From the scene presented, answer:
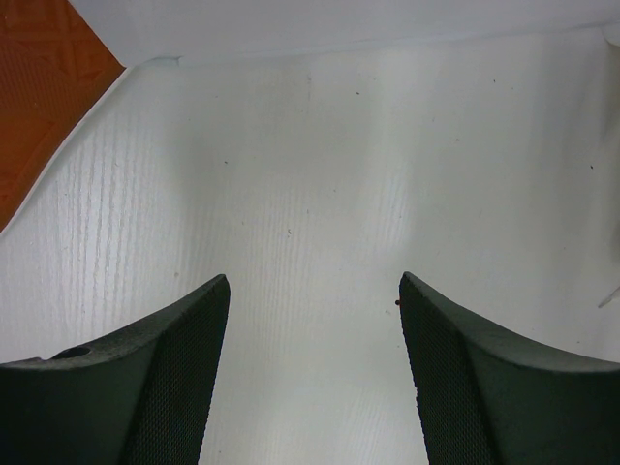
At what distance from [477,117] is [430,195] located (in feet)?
0.245

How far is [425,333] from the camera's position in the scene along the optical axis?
11.1cm

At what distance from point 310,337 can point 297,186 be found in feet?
0.412

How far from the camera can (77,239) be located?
0.771 ft

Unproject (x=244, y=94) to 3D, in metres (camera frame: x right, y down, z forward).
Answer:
(-0.046, -0.091, 0.246)

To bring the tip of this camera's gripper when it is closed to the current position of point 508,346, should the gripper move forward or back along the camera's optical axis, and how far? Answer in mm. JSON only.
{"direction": "back", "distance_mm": 71}

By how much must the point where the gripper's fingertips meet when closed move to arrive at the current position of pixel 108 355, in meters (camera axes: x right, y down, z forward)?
(-0.039, 0.005, -0.076)

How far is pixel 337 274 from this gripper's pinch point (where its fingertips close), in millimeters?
159

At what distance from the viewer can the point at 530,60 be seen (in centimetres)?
31.6

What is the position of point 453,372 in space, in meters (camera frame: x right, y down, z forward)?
(0.033, 0.033, 0.089)

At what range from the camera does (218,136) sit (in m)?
0.248

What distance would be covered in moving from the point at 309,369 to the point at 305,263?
0.317ft

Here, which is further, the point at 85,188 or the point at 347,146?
the point at 347,146

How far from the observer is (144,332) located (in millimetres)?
89

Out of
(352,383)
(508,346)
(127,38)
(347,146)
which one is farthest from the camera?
(352,383)

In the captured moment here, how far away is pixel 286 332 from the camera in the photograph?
0.304 m

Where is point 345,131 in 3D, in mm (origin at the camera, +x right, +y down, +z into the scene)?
(22, -75, 277)

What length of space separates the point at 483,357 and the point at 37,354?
27.8 cm

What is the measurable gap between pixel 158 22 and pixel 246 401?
0.909 feet

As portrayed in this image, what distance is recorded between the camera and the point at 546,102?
33.4cm

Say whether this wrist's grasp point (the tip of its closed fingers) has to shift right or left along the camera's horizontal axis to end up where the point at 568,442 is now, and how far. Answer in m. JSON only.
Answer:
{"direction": "right", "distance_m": 0.038}

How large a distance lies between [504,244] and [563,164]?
9.6 centimetres

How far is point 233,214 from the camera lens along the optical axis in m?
0.265

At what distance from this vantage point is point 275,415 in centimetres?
32.1

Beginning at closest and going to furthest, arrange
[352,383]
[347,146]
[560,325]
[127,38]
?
[127,38] → [347,146] → [352,383] → [560,325]

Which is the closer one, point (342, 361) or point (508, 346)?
point (508, 346)

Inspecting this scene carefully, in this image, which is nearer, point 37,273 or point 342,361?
point 37,273
